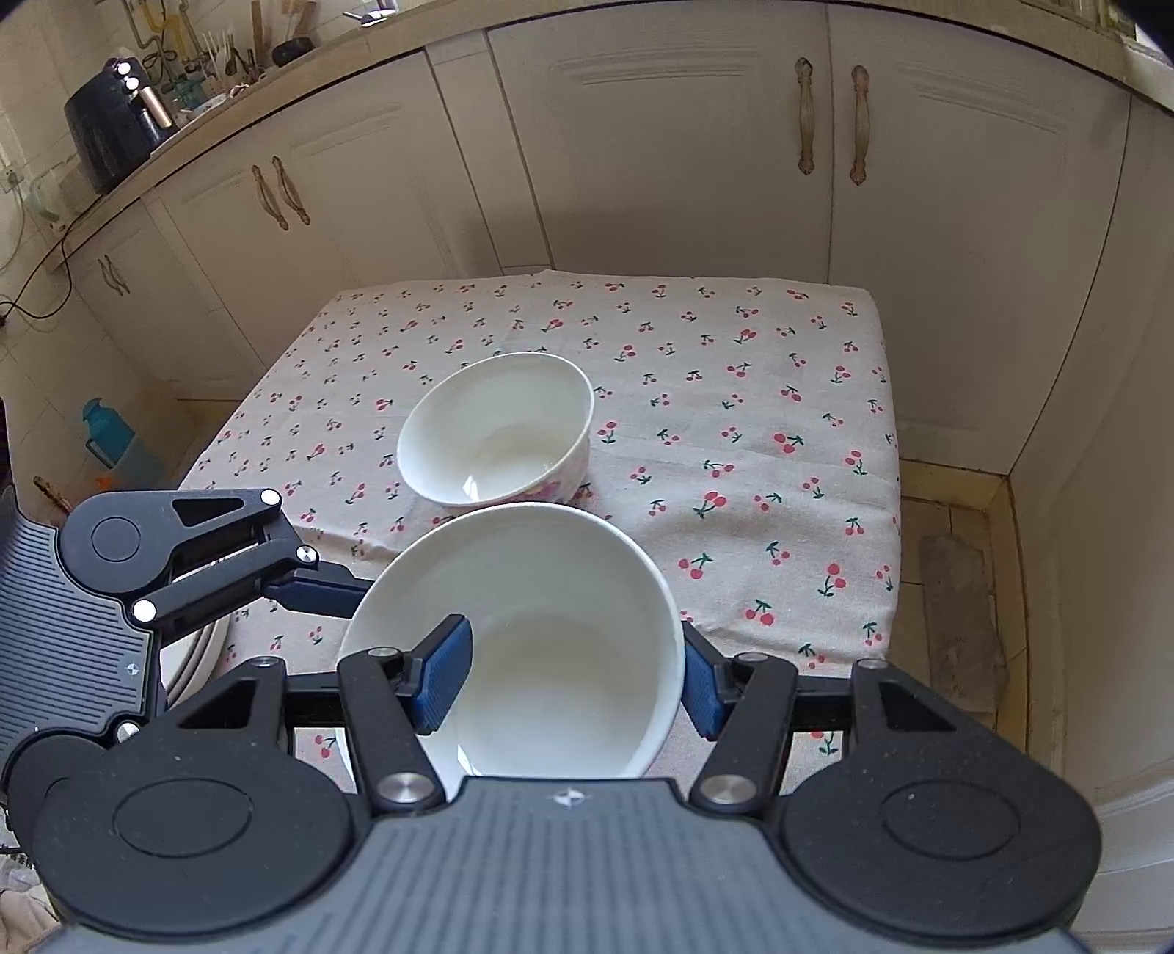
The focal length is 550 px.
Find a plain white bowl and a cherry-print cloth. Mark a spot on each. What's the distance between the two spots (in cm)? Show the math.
Plain white bowl: at (499, 432), depth: about 33.1 cm
Cherry-print cloth: at (743, 435), depth: about 30.4 cm
Difference across the image: about 14.4 cm
Depth difference = 33.1 - 30.4 = 2.7 cm
Total distance = sqrt(difference across the image^2 + depth difference^2) = sqrt(14.4^2 + 2.7^2) = 14.7 cm
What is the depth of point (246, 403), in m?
0.479
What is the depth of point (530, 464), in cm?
33.1
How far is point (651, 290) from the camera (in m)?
0.411
